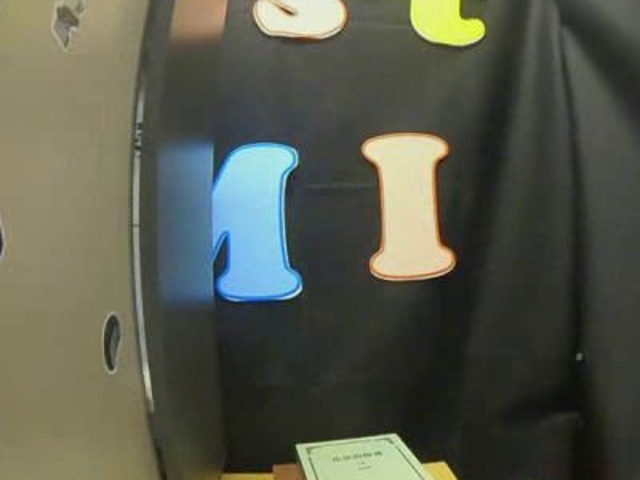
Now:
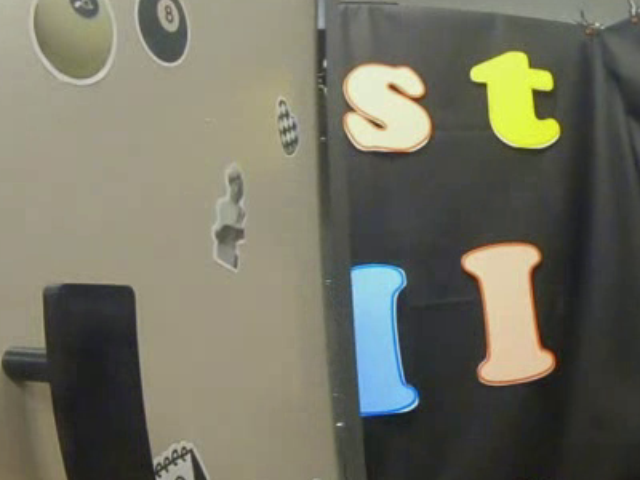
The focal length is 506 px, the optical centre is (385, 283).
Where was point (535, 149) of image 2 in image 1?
[455, 46]
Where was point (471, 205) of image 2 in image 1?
[378, 95]
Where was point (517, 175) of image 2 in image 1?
[433, 70]
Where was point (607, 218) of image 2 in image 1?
[525, 121]
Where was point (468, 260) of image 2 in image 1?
[368, 146]
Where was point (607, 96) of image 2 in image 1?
[542, 6]
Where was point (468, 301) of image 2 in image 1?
[363, 188]
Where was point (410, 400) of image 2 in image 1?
[291, 287]
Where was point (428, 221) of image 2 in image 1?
[330, 107]
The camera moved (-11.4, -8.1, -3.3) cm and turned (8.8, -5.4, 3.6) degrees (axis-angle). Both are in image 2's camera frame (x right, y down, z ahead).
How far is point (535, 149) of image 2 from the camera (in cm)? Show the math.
Match in image 1: (455, 46)
Lens distortion: too large to triangulate
Depth by eye ≈ 99.0 cm
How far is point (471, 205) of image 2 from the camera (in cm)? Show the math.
Match in image 1: (378, 95)
Lens distortion: too large to triangulate
Depth by eye ≈ 95.3 cm
